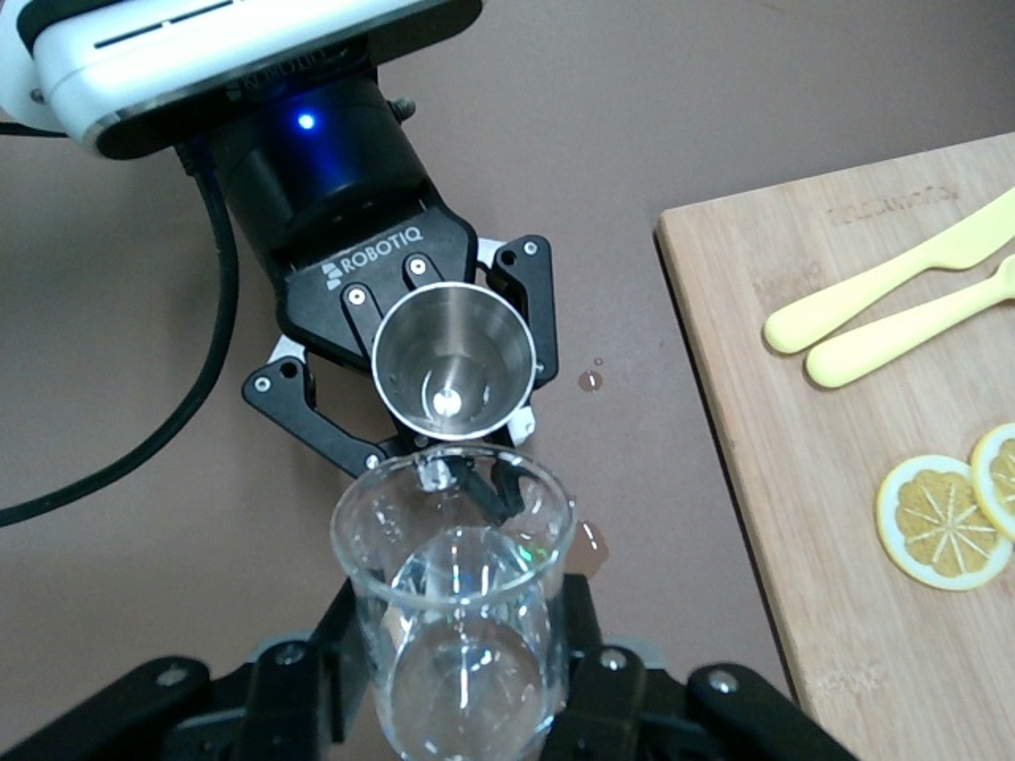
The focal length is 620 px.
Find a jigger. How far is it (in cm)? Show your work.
Location: (452, 347)
Opposite edges: (373, 361), (535, 361)
Size in the image = 535 - 373 = 162 px
Real size ~ 4.5 cm
Depth = focal length * real size / size in the image = 620 * 4.5 / 162 = 17.2 cm
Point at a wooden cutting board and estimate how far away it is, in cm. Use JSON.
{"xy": [900, 665], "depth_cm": 26.2}
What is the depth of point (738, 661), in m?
0.281
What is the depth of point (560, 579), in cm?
13.3
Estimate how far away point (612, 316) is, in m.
0.326
